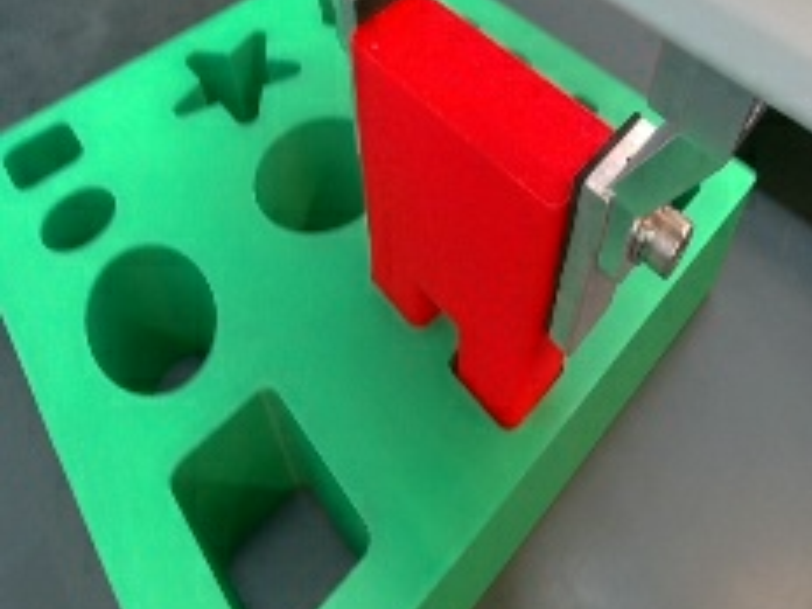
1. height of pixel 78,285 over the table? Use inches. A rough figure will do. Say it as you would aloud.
two inches
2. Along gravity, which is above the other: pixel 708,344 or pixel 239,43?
pixel 239,43
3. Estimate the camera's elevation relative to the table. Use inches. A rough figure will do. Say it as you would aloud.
seven inches
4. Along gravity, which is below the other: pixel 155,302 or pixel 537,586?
pixel 537,586
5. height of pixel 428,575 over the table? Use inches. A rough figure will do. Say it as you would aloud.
two inches
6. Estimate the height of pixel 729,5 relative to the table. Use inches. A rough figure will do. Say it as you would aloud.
six inches
